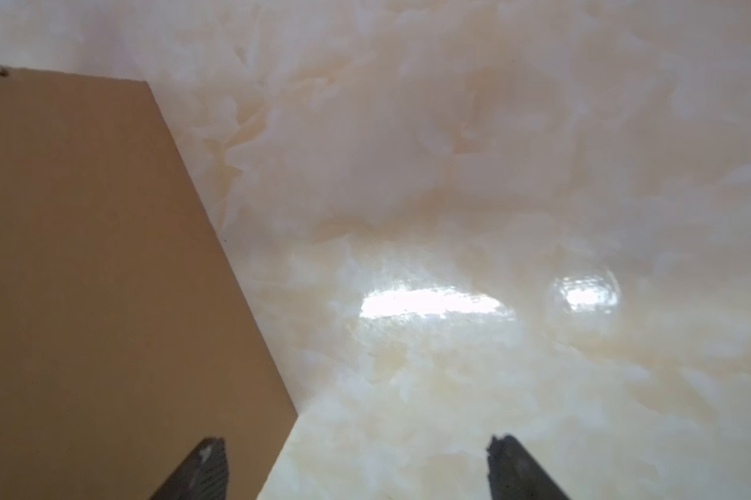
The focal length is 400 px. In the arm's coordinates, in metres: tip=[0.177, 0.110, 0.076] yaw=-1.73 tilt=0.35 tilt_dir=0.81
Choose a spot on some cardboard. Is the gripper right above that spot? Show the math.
Cardboard: pixel (24, 343)
Where the gripper would land: (401, 319)
Gap right in the image ≈ -0.074 m
Gap up in the image ≈ 0.026 m, ignoring height (the point only appears below the landing spot because of the viewpoint)
Image right, in the arm's axes = (cos(yaw), sin(yaw)) = (cos(-1.73), sin(-1.73)) = (-0.159, -0.987)
Image up, in the arm's axes = (-sin(yaw), cos(yaw)) = (0.987, -0.159)
Move = gap right * image right + gap up * image up = -0.074 * (-0.159, -0.987) + 0.026 * (0.987, -0.159) = (0.037, 0.069) m
Target = tip + move = (0.177, 0.110) + (0.037, 0.069) = (0.214, 0.179) m
Distance to move = sqrt(0.037^2 + 0.069^2) = 0.078 m
Lined up (within 0.02 m)? 0.078 >= 0.02, so no
